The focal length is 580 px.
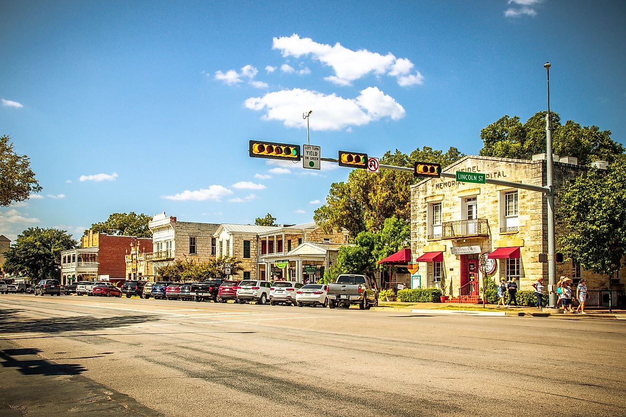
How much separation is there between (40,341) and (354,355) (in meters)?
8.45

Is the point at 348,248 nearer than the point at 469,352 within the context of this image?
No

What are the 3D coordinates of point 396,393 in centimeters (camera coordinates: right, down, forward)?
(113, 252, 790)

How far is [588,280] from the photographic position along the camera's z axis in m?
33.8

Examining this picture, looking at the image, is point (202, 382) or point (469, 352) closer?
point (202, 382)

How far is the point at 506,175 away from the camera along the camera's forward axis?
34.4 meters

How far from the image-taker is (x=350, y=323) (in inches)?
781

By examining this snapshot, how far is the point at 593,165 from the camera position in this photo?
1391 inches

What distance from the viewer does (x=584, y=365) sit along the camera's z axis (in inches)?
410

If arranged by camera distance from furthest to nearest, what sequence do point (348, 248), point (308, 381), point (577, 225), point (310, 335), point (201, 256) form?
point (201, 256) → point (348, 248) → point (577, 225) → point (310, 335) → point (308, 381)

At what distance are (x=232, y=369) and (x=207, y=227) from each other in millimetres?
67472

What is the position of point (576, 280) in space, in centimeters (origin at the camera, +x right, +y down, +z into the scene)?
(1526, 419, 3366)

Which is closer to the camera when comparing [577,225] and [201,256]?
[577,225]

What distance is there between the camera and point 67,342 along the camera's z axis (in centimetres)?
1438

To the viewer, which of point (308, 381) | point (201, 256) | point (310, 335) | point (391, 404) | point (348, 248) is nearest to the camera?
point (391, 404)

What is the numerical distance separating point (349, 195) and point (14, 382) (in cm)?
4601

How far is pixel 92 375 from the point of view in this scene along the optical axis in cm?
952

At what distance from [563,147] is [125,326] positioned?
43.4m

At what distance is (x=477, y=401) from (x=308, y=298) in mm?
26442

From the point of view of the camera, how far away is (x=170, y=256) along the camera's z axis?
2953 inches

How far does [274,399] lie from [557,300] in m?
22.8

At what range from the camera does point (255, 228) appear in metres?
73.2

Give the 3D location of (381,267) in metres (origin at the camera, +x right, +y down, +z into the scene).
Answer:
(5.68, 4.90, 48.19)
